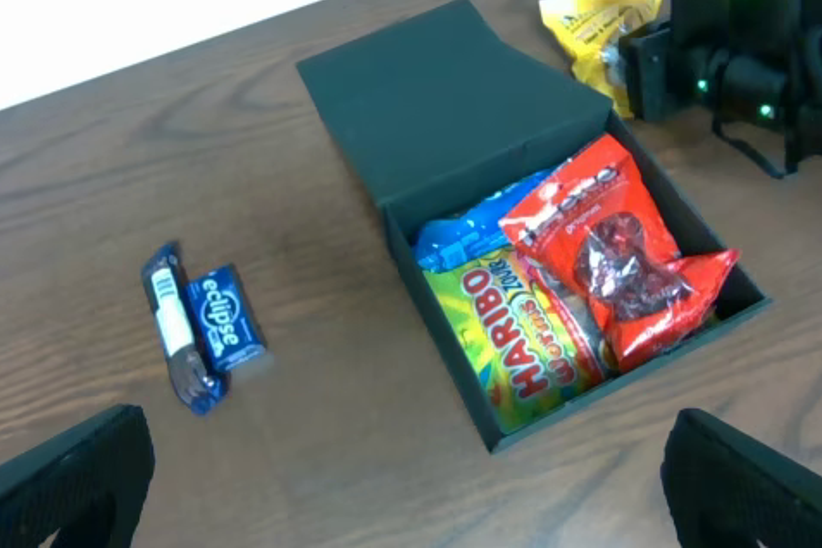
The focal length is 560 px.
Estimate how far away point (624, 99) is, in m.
0.488
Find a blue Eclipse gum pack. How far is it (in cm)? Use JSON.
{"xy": [219, 307], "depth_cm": 44.3}
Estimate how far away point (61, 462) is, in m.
0.072
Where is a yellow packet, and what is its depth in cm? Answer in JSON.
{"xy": [591, 14], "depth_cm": 53.0}
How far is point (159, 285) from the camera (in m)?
0.451
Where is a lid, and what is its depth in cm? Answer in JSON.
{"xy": [429, 93], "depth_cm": 52.6}
